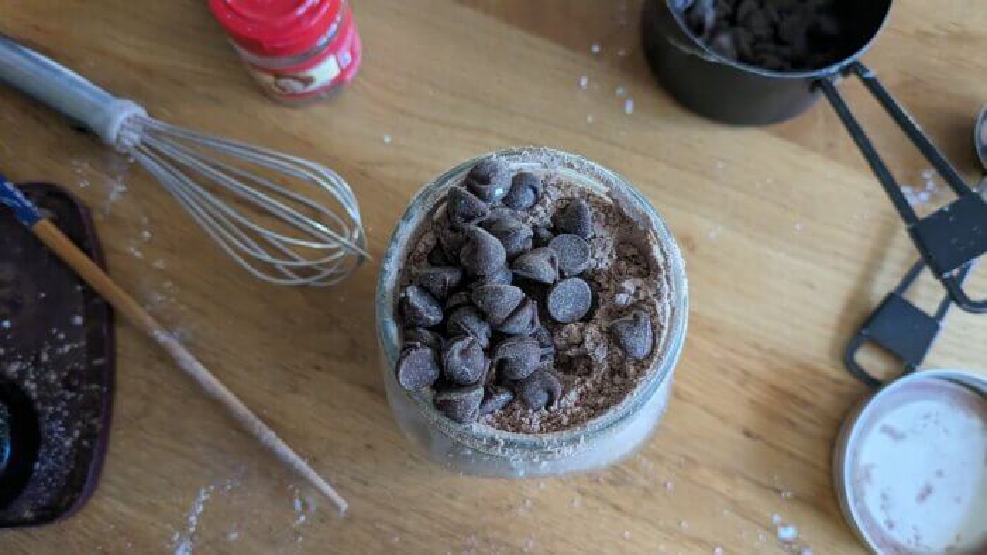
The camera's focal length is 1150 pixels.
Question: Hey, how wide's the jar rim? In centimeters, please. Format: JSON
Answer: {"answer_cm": 8.1}

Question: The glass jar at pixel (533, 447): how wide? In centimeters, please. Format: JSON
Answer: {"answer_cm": 8.9}

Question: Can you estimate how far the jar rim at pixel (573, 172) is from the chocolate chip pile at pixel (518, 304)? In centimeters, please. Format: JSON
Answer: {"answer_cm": 5.0}

